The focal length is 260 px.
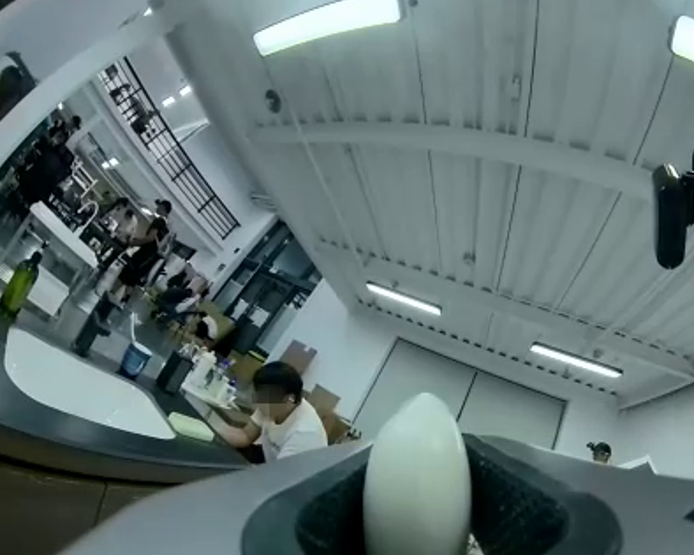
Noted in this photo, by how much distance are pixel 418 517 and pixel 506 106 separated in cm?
197.3

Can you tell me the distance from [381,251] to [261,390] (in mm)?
2755

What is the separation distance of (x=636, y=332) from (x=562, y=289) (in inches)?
41.59

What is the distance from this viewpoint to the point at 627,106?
80.5 centimetres

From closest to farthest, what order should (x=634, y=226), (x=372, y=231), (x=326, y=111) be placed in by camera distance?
(x=634, y=226) → (x=326, y=111) → (x=372, y=231)

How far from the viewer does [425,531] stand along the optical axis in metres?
0.060

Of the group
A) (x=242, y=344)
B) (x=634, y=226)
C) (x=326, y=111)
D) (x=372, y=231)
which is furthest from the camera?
(x=242, y=344)

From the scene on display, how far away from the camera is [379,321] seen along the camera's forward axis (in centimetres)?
542.6

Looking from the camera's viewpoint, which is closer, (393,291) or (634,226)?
(634,226)

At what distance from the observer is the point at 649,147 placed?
0.833 m

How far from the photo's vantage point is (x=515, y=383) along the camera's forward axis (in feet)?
12.584

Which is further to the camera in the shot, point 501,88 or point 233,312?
point 233,312

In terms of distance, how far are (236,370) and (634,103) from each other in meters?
6.761

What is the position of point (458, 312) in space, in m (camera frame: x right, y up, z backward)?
(1.689, -0.533, -3.778)

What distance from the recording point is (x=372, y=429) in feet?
14.338

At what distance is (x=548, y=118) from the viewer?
1.207m

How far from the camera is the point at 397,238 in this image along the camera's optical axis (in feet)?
10.611

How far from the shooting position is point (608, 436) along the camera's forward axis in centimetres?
252.7

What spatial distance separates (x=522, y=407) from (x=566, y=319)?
7.512 feet

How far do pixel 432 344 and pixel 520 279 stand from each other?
2.690 metres

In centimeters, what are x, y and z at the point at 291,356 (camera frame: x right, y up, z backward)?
(-115.2, -156.1, -533.3)

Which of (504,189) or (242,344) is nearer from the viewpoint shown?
(504,189)

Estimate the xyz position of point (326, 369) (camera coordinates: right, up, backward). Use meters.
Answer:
(-0.447, -1.787, -5.162)
